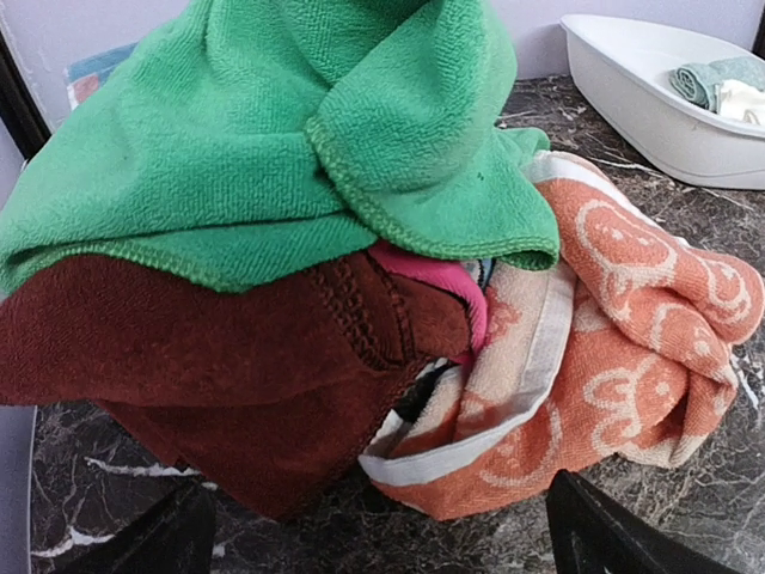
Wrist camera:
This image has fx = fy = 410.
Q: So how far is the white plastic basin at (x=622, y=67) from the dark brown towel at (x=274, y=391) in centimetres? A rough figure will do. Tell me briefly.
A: roughly 34 cm
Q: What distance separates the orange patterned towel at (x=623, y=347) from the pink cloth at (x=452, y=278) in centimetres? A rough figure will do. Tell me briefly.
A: Estimated: 9 cm.
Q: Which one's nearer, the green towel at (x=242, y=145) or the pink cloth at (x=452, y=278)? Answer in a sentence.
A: The green towel is nearer.
